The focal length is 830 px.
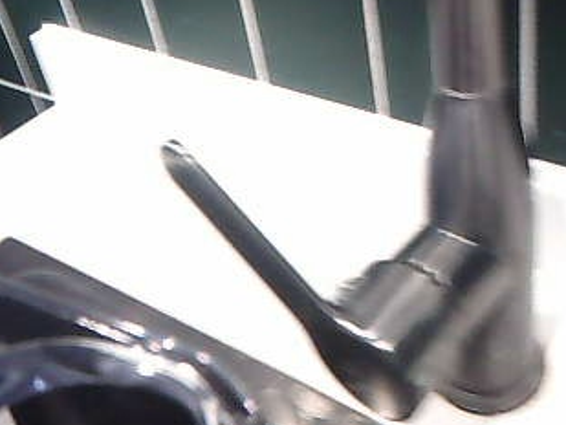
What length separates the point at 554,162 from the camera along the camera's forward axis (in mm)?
350

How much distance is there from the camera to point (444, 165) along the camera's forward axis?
267 mm

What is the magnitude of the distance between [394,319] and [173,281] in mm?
188

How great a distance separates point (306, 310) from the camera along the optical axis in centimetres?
25.8

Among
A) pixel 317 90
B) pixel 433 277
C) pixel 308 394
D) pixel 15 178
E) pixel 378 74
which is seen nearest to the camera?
pixel 433 277

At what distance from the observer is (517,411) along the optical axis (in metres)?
0.325

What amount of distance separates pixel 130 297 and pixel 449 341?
0.195m

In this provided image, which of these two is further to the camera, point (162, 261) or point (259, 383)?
point (162, 261)

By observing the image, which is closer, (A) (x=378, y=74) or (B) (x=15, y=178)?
(A) (x=378, y=74)

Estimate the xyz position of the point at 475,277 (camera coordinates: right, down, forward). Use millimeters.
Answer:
(64, 22, 274)

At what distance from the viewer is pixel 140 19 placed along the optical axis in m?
0.479

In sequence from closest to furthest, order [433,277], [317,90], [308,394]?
[433,277] → [308,394] → [317,90]

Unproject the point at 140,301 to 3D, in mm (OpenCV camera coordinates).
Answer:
(-68, 42, 411)

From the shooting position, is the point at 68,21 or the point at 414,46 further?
the point at 68,21

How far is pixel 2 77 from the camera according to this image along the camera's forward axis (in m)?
0.625

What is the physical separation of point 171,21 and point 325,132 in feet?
0.373

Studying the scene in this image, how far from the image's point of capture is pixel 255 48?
0.429m

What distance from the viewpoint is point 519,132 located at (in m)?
0.261

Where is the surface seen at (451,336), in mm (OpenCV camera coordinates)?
(54, 40, 265)

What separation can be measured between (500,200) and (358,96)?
15.0cm

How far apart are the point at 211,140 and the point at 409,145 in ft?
0.452

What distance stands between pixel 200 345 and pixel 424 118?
145 millimetres

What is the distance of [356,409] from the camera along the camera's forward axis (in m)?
0.338
